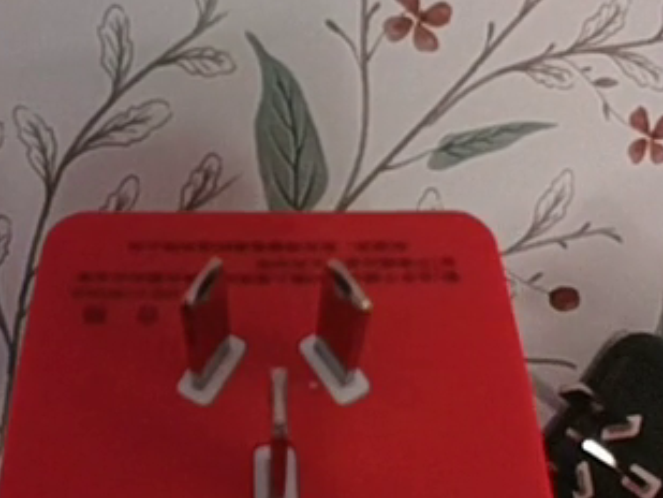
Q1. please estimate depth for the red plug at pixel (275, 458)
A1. 7.3 centimetres, roughly.

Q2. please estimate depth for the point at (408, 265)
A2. 9.2 centimetres, roughly.

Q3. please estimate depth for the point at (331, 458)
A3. 7.6 centimetres, roughly.

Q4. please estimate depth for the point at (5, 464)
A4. 7.1 centimetres, roughly.

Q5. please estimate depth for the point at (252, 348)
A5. 8.3 centimetres, roughly.

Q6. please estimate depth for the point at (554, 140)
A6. 15.2 centimetres, roughly.

